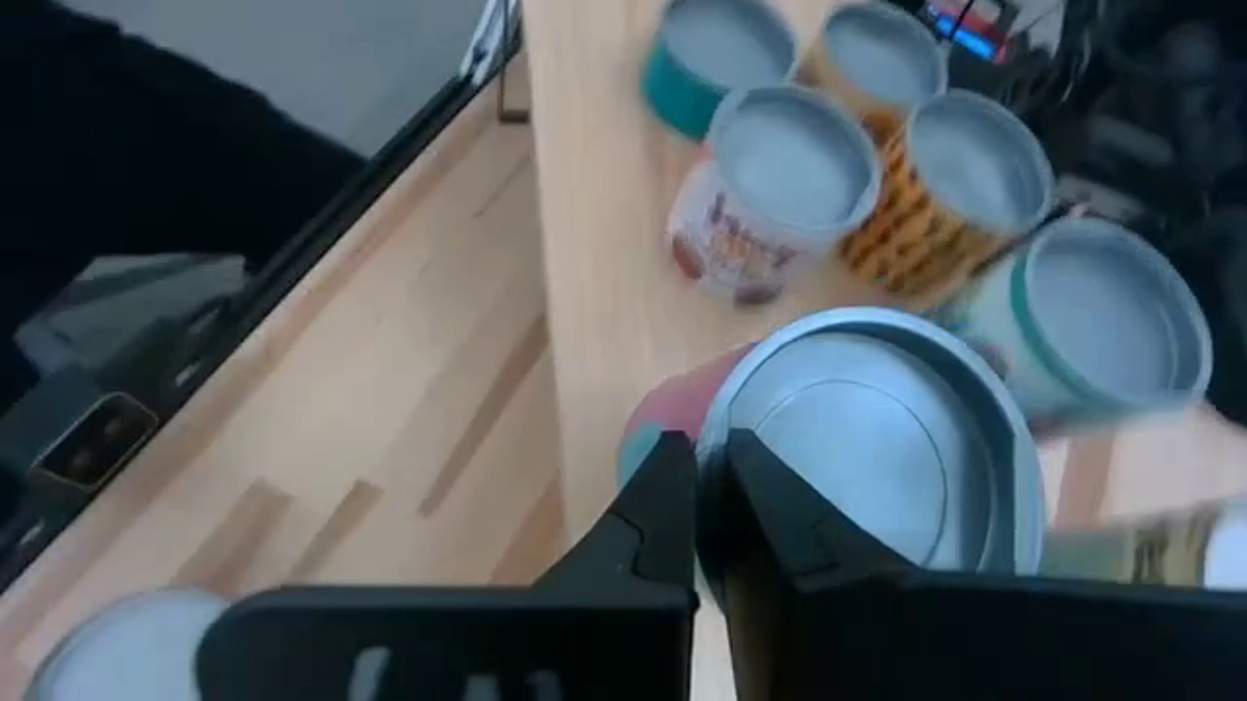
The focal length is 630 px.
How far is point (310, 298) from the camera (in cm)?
37.0
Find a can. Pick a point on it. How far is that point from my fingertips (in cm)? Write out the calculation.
Where the fingertips would meet: pixel (699, 459), depth ≈ 10.9 cm
Can: pixel (782, 185), depth ≈ 22.1 cm
Forward = object depth − fingertip depth = 22.1 − 10.9 = 11.2 cm
Right of the fingertips ≈ 4.0 cm
Down from the fingertips ≈ -7.7 cm
Total distance = √(forward² + right² + down²) = √(11.2² + 4.0² + (-7.7)²) = 14.2 cm
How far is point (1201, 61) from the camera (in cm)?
29.1
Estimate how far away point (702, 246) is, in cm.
24.1
